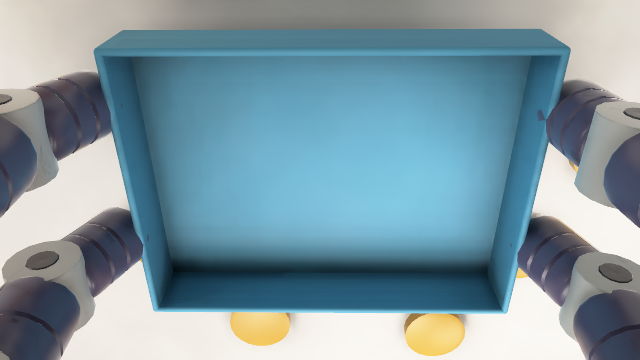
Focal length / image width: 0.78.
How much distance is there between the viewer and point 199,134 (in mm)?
210

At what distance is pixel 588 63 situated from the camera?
0.24 meters

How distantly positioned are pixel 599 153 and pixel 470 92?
6.1 cm

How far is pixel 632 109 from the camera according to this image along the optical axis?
15.0 cm

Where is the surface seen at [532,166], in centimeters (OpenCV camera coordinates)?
(8.1, -0.5, 19.0)

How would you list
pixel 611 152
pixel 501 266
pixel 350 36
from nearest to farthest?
1. pixel 611 152
2. pixel 350 36
3. pixel 501 266

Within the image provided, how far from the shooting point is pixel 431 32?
0.18m

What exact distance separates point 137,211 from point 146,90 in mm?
49

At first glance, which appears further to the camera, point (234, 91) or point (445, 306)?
point (445, 306)

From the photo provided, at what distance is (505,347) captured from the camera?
0.33 meters

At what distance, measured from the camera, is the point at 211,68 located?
0.643 feet

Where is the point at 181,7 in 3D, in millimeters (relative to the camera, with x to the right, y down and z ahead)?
(-65, -80, 234)

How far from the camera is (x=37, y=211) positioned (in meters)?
0.29

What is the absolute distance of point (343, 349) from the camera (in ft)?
1.10

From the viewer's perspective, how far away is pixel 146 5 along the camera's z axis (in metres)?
0.23

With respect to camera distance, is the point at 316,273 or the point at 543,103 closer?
the point at 543,103

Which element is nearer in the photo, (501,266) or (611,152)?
(611,152)

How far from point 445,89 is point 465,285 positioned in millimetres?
96

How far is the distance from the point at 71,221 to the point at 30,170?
0.525ft

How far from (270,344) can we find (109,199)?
0.14 m

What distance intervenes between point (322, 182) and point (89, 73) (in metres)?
0.10

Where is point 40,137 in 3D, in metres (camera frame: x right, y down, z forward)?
(-0.085, -0.013, 0.153)

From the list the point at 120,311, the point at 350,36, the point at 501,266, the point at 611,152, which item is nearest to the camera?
the point at 611,152
